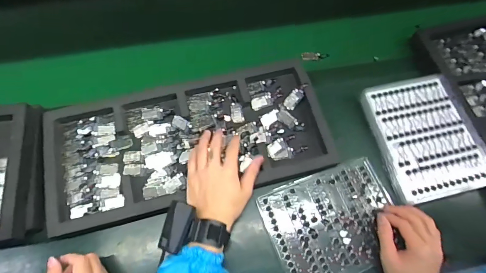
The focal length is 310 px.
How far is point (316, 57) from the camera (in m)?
0.66
